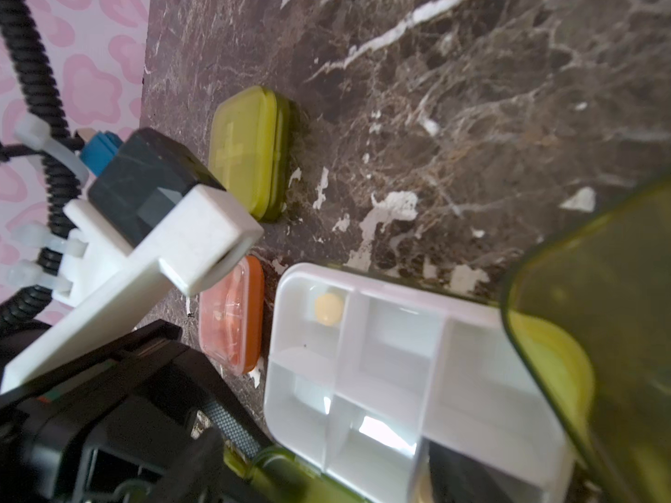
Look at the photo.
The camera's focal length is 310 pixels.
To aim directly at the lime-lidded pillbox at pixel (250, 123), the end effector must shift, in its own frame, up.
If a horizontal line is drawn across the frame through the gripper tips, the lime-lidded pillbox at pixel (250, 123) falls above it.
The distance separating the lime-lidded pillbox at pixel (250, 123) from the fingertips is 152 mm.
